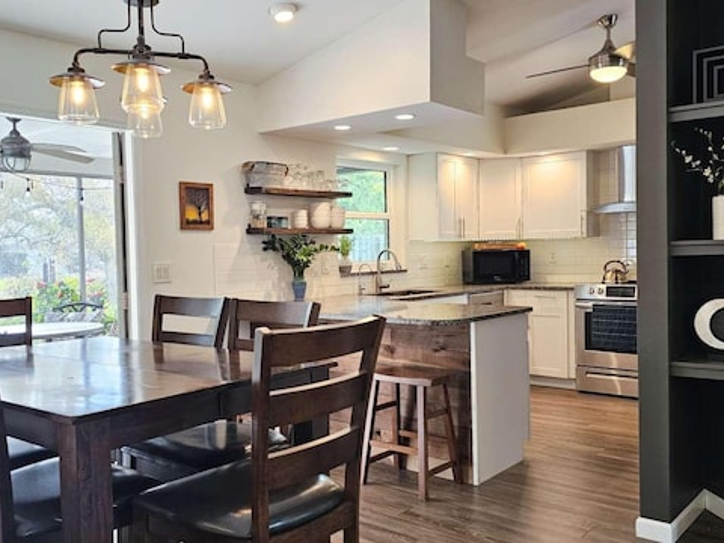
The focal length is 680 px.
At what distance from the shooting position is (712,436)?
3.02 meters

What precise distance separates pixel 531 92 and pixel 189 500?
5.25m

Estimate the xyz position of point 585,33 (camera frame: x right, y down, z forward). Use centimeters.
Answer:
(163, -173, 494)

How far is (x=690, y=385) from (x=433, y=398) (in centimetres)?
125

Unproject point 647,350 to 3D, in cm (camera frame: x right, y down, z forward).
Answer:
(117, 32, 278)

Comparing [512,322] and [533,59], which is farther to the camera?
[533,59]

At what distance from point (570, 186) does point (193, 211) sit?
3456 millimetres

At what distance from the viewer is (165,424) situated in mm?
1754

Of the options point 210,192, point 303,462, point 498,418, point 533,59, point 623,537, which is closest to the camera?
point 303,462

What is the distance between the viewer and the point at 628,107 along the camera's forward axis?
5.55 meters

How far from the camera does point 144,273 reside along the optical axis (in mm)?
3918

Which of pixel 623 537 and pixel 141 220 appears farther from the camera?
pixel 141 220

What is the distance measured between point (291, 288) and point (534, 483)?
217cm

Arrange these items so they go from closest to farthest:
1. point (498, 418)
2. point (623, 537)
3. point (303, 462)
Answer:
point (303, 462) < point (623, 537) < point (498, 418)

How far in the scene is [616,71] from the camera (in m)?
4.15

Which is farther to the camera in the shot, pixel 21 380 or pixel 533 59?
pixel 533 59

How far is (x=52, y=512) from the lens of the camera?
1771mm

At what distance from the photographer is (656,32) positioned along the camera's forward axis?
8.85ft

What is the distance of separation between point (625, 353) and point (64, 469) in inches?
184

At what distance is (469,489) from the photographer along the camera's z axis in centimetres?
338

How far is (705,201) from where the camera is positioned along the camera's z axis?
2977 millimetres

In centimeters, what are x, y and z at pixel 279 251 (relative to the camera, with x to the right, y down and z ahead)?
(-57, -14, 468)

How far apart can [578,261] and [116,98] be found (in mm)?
4426
